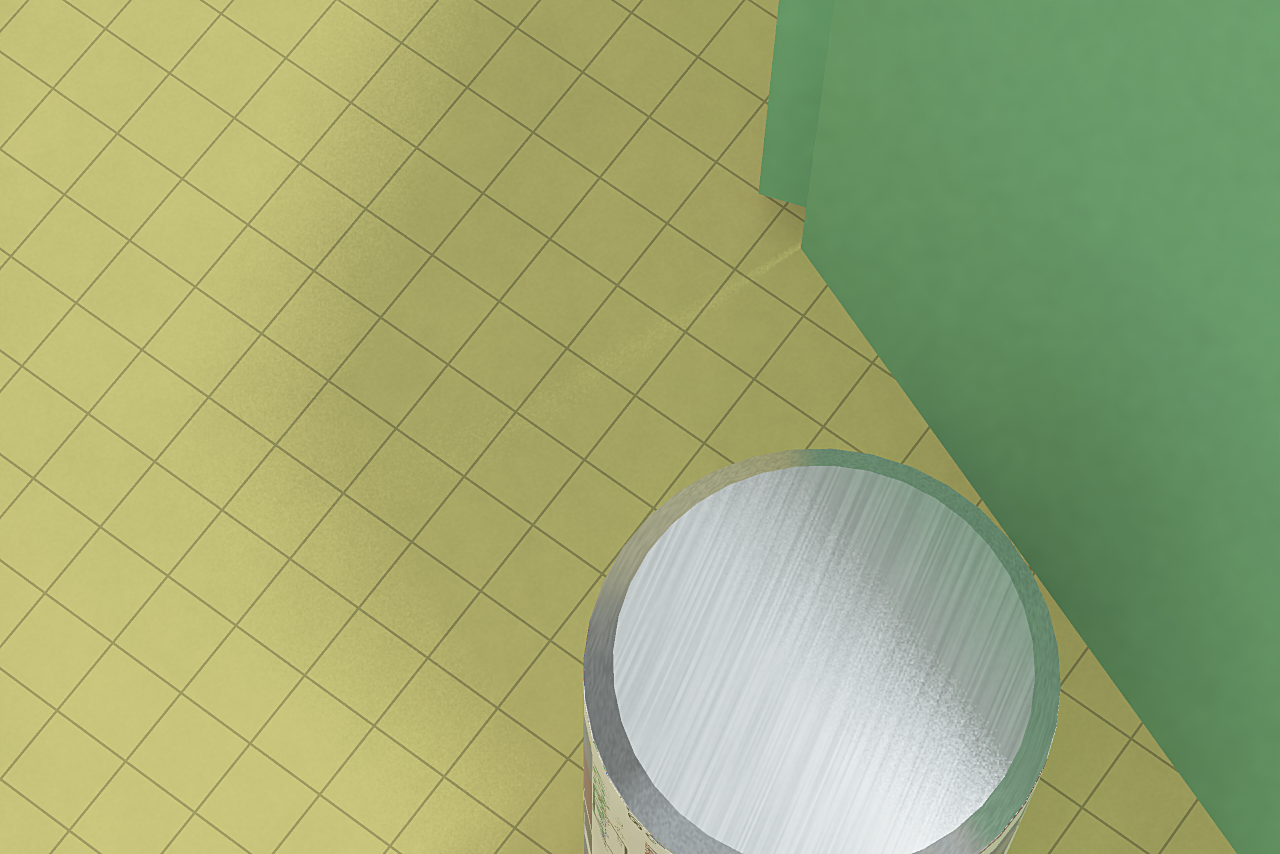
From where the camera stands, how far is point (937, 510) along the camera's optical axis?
52.0 cm

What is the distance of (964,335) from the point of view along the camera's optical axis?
1.994 ft

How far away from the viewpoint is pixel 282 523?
646 millimetres

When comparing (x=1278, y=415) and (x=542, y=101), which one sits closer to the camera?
(x=1278, y=415)

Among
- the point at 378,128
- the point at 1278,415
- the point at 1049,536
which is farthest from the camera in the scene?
the point at 378,128

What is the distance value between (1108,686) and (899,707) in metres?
0.136

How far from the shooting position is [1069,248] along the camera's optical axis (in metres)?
0.541

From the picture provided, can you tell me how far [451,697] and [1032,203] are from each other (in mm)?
150

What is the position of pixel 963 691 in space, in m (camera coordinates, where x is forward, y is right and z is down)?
(0.510, 0.044, 0.036)

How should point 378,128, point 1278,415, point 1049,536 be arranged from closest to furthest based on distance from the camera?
point 1278,415 → point 1049,536 → point 378,128

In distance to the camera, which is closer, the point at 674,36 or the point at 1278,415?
the point at 1278,415

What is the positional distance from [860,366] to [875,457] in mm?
133

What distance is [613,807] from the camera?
52.0 cm

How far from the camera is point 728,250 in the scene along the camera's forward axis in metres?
0.665

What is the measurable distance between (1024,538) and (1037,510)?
0.016 m

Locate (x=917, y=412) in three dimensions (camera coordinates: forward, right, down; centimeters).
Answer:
(65.5, 4.9, -0.3)

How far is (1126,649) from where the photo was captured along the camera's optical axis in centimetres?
62.2

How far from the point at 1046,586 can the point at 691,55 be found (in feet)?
0.389

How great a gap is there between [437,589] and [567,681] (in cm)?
2.8

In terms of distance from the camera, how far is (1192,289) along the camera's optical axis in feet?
1.660

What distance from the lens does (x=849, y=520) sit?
0.519m

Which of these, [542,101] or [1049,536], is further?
[542,101]

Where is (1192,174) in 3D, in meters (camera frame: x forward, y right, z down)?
(0.484, 0.072, -0.033)
